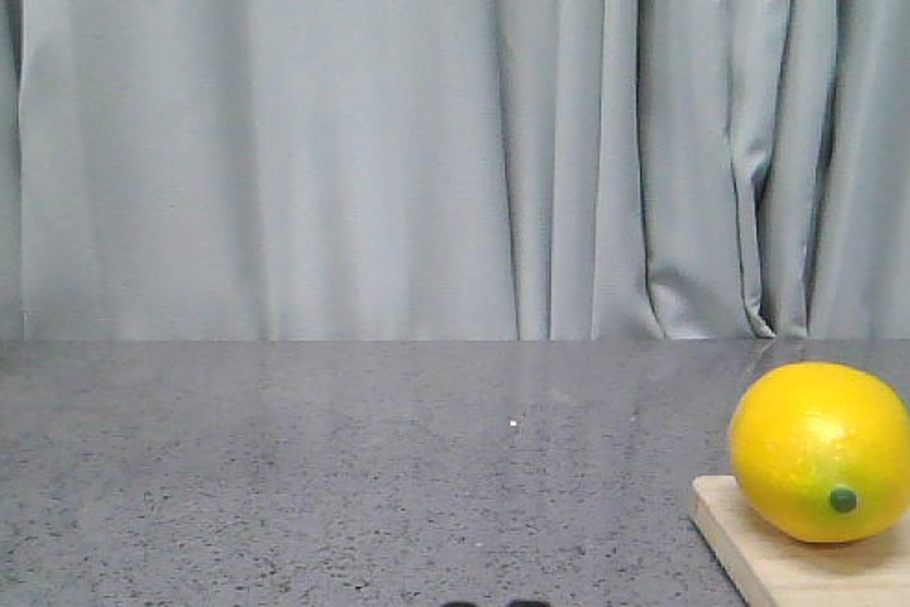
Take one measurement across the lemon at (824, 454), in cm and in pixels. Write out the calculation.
Actual span ≈ 6.8 cm
Opposite edges: (824, 363), (824, 541)
Span in pixels = 541 - 363 = 178 px
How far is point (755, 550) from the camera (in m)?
0.337
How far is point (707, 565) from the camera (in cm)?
36.5
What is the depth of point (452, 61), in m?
0.665
